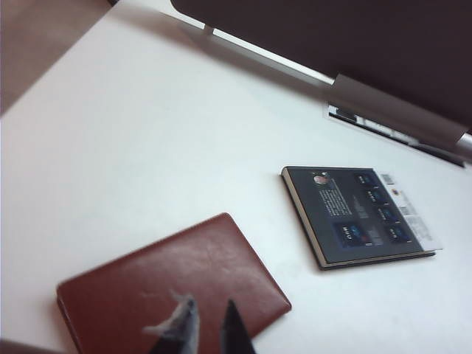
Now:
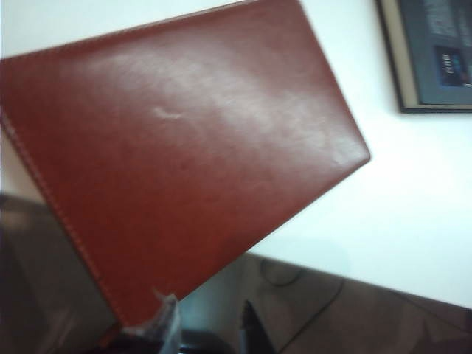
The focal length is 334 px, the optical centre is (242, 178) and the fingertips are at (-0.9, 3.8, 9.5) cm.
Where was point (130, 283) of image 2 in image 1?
out of view
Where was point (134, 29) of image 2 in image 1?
[134, 251]
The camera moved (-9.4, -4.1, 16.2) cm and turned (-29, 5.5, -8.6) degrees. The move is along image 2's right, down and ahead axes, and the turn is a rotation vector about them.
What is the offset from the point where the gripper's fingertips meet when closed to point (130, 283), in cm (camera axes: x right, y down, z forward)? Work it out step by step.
Same point in image 1: out of view, so can't triangulate
Depth ≈ 17.0 cm
Right of the camera = (x - centre x) × depth / focal length = (130 - 242) × 17.0 / 334 = -5.7 cm
Down from the camera = (y - centre y) × depth / focal length = (283 - 178) × 17.0 / 334 = 5.3 cm
From the fingertips = (right, down, depth) - fingertips = (-5.7, 5.3, 17.0) - (-0.9, 3.8, 9.5) = (-4.8, 1.5, 7.5) cm
If I closed now, would that point be between the fingertips? no
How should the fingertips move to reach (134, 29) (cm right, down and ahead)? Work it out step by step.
Same point in image 1: (134, 251)
Lens distortion: small
Corrected for the turn = (134, 251) rotated by (29, -5.5, 8.6) degrees = (95, 57)
Disparity in x = 95 - 134 = -39 px
Pixels from centre = 95 - 242 = -147 px
Depth = (focal length × move right - pixels from centre × move ahead) / disparity = (334 × (-9.4) - (-147) × 16.2) / (-39) = (-3139.6 - (-2381.4)) / (-39) = -758.2 / (-39) = 19.4 cm
Right of the camera = (x - centre x) × depth / focal length = (134 - 242) × 19.4 / 334 = -6.3 cm
Down from the camera = (y - centre y) × depth / focal length = (29 - 178) × 19.4 / 334 = -8.7 cm
From the fingertips = (right, down, depth) - fingertips = (-6.3, -8.7, 19.4) - (-0.9, 3.8, 9.5) = (-5.4, -12.5, 9.9) cm
If I closed now, would that point be between the fingertips? no
